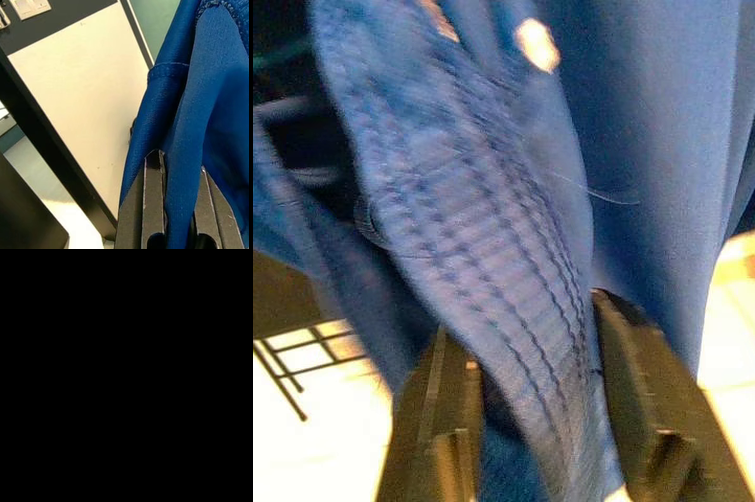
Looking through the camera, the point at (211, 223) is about 6.7cm away.
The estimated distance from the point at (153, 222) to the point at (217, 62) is 5.3cm.
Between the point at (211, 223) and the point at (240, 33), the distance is 6.8cm.
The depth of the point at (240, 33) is 9.2cm.
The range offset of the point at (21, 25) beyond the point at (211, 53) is 76.2cm.
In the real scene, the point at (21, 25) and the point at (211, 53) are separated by 88.8cm, point to point.
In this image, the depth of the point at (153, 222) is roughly 6.8cm.
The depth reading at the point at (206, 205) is 7.1cm.
